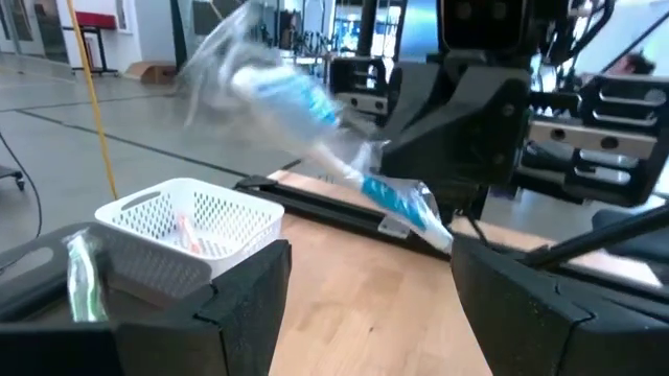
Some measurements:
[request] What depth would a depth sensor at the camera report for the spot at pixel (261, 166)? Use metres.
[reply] ~3.18m.
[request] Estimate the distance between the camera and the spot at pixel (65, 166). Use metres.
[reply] ~2.71m.
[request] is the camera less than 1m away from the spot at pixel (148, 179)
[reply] No.
